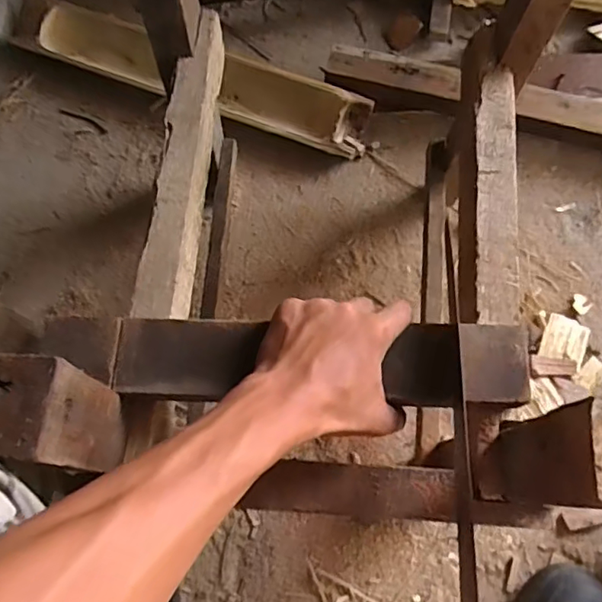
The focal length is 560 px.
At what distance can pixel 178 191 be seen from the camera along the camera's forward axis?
0.502m

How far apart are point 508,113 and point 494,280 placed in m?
0.167

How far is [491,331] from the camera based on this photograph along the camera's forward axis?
41.3 centimetres

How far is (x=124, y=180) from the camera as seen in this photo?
853 mm

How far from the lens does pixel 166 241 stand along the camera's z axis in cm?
48.5

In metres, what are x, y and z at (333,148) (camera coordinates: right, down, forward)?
(0.048, -0.225, 0.830)

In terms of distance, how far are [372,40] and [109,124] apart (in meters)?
0.448

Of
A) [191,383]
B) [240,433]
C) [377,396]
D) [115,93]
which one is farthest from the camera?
[115,93]

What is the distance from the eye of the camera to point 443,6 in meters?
0.896

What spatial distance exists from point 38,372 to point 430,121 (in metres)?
0.689

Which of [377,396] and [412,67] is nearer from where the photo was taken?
[377,396]

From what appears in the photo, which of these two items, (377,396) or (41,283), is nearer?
(377,396)

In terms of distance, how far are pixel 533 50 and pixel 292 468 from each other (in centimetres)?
42.4

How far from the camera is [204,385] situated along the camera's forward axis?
1.391ft

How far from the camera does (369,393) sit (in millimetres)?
381

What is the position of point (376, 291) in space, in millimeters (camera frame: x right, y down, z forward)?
(105, -13, 775)

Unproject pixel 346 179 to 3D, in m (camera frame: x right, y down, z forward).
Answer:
(0.068, -0.182, 0.841)

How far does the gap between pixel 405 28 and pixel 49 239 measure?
0.651 metres

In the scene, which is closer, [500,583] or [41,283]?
[500,583]

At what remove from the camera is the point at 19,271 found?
0.801 m

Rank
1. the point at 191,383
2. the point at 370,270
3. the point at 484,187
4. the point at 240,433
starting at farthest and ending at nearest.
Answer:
the point at 370,270
the point at 484,187
the point at 191,383
the point at 240,433

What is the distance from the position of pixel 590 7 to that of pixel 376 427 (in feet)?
2.842

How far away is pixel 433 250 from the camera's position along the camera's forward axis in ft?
2.246
